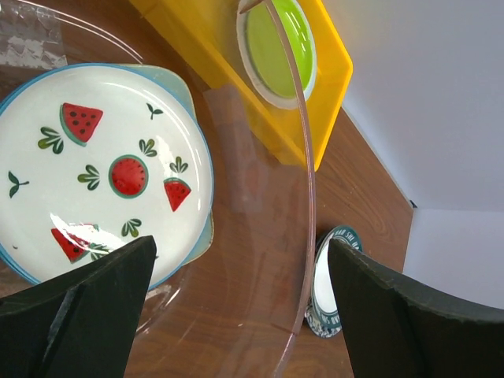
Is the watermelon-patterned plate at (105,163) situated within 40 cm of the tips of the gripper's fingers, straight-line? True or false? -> True
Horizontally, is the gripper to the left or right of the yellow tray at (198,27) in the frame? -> right
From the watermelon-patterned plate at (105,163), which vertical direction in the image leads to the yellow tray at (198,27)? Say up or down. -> up
